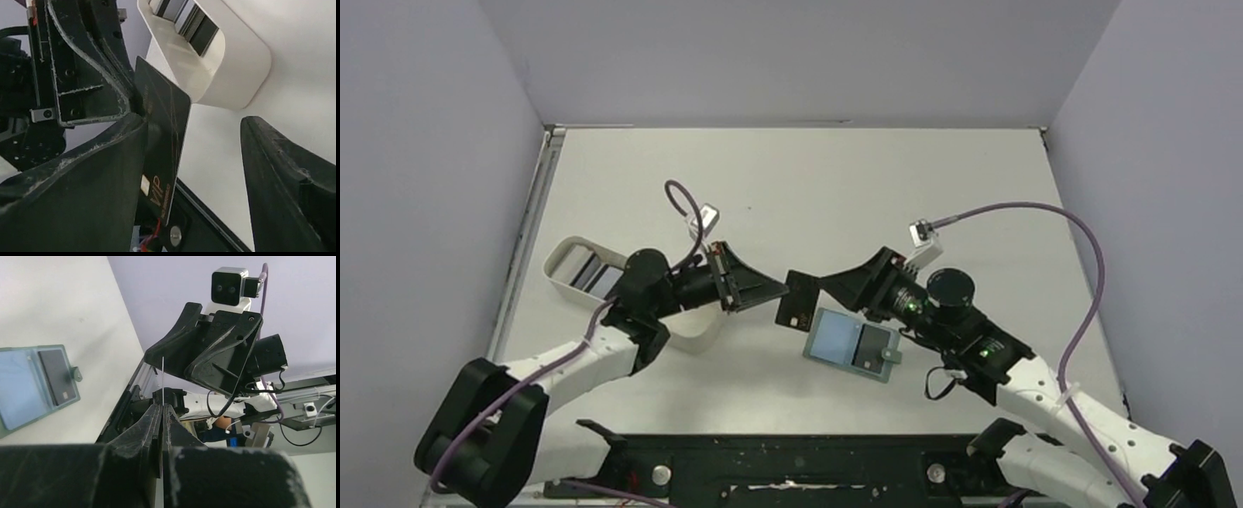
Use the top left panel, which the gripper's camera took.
The scene depth at the card @ 162,132 is 17.5 cm.
Taken left-right from the claw, the card @ 162,132 is located 1.6 cm to the left.
